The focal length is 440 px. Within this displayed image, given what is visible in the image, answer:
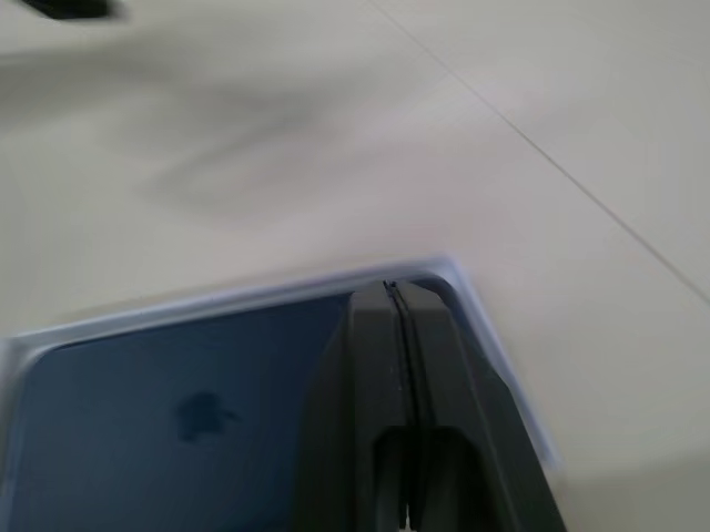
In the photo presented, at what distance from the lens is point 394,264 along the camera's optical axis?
0.198m

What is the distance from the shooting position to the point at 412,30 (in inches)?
13.23

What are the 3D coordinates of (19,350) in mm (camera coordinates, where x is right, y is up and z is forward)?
(-130, -34, 171)

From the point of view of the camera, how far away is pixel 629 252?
208mm

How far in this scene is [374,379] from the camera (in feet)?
0.202

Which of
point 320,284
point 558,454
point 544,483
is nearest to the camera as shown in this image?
point 544,483

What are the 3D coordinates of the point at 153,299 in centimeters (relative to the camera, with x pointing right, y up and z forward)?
(-8.3, -1.5, 18.6)

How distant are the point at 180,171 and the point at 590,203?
0.715 ft

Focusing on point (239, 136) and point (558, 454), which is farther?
point (239, 136)

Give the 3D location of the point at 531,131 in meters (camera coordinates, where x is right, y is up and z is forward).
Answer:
(0.110, 0.081, 0.261)

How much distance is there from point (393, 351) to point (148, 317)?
0.481 feet

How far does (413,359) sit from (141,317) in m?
0.151

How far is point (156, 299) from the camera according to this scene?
0.186m

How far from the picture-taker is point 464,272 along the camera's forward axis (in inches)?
7.74

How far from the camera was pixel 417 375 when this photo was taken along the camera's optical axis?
0.063 meters

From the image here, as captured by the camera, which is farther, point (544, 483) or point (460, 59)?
point (460, 59)

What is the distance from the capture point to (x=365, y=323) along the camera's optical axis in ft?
0.231

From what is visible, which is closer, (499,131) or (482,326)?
(482,326)

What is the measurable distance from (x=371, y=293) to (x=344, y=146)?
18.3cm

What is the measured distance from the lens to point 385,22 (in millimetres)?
343

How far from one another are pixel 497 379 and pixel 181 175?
0.211 metres

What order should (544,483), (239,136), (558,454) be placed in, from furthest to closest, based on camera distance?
1. (239,136)
2. (558,454)
3. (544,483)
